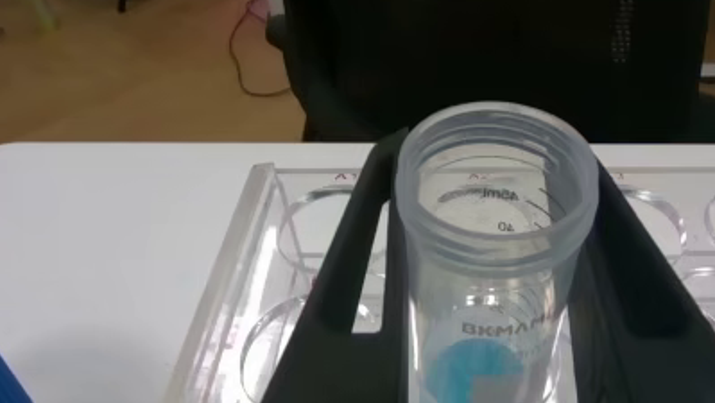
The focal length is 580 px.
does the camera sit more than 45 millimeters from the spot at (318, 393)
Yep
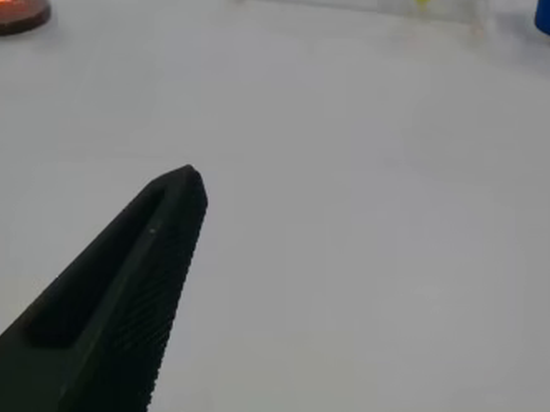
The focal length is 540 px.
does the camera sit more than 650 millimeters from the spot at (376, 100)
Nope
